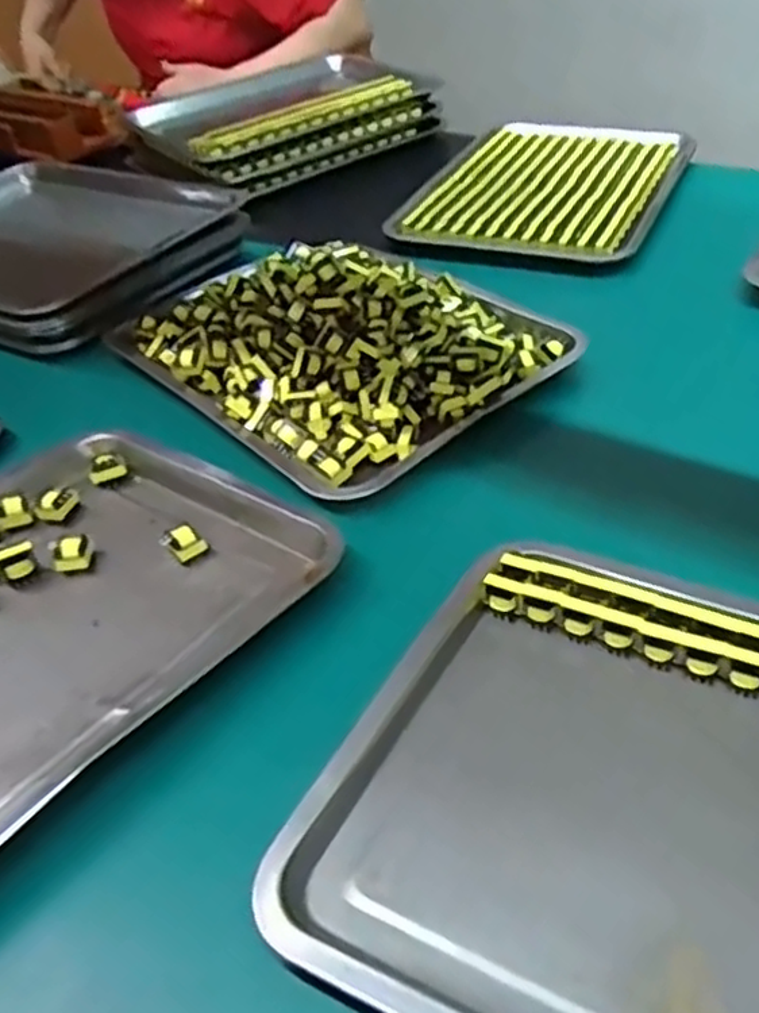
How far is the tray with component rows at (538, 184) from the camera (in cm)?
101.4
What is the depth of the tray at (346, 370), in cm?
73.4
